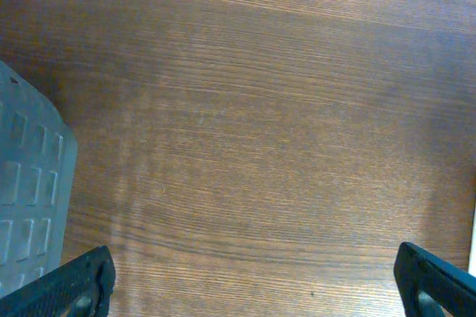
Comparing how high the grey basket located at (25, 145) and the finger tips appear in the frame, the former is higher.
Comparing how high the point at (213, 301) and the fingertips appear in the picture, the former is lower.
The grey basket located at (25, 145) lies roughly 0.198 meters from the fingertips.
